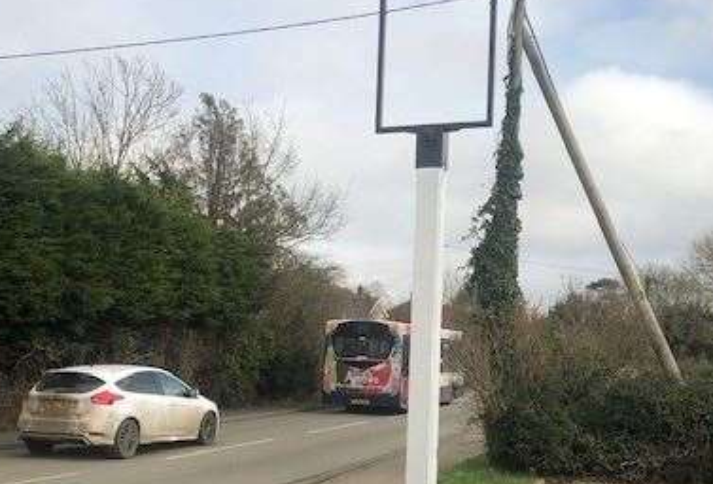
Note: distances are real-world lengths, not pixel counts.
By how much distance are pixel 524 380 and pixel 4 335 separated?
1180 centimetres

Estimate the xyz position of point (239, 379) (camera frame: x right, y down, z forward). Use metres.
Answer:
(-3.61, 4.23, 31.94)

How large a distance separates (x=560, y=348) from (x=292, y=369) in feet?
71.0

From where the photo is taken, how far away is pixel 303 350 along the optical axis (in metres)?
36.5

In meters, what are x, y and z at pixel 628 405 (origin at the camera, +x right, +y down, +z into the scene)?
(3.71, 2.23, 13.94)

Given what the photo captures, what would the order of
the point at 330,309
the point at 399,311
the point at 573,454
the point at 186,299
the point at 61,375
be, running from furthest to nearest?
the point at 399,311 → the point at 330,309 → the point at 186,299 → the point at 61,375 → the point at 573,454

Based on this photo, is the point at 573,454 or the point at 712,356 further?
the point at 712,356

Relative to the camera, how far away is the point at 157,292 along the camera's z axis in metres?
25.3

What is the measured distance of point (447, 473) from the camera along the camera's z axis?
46.3ft

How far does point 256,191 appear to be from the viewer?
37168 mm

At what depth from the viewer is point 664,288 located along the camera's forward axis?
54375 millimetres

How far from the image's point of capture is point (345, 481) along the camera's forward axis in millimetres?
13936

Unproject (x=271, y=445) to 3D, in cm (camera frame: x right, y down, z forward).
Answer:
(-166, 396, 2014)

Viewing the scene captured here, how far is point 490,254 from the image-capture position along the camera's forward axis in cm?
1775

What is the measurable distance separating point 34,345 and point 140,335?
574 centimetres

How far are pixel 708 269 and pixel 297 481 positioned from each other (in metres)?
42.3

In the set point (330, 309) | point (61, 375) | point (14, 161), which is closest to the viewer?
point (61, 375)

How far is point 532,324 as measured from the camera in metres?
15.5

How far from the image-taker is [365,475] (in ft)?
47.9

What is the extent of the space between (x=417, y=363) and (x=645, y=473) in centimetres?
690

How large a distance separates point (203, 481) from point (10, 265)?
25.1 feet

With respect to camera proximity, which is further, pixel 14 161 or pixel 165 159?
pixel 165 159

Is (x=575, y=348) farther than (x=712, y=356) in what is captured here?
No
